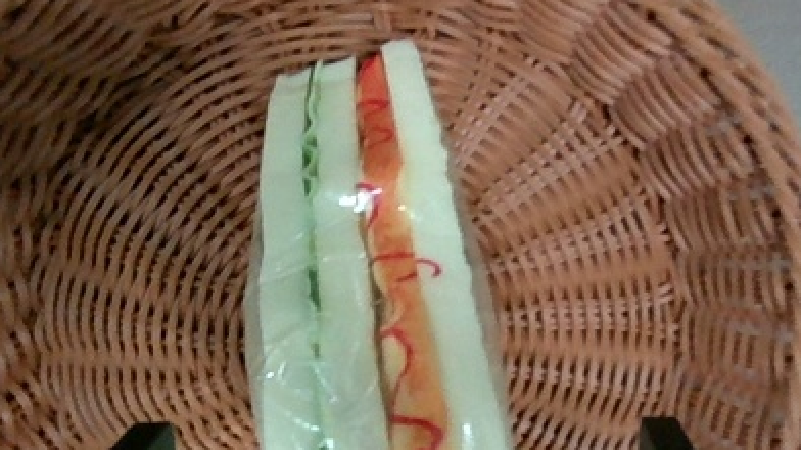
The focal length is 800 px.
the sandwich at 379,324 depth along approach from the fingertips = 37mm.
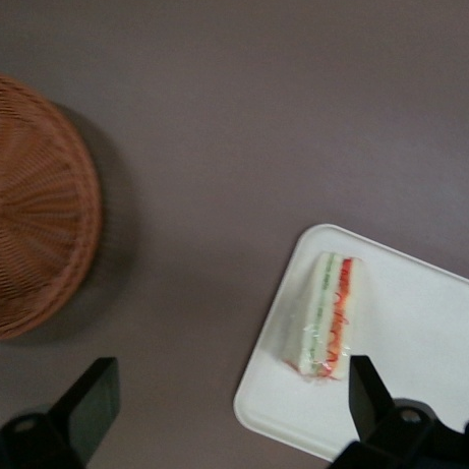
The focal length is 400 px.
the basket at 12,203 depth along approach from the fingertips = 307mm.
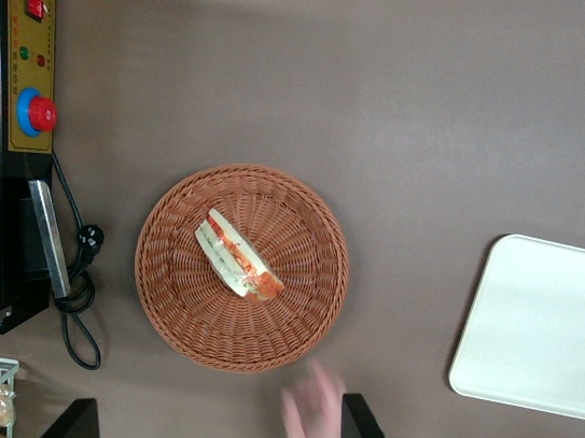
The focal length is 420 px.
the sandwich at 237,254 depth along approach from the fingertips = 381mm.
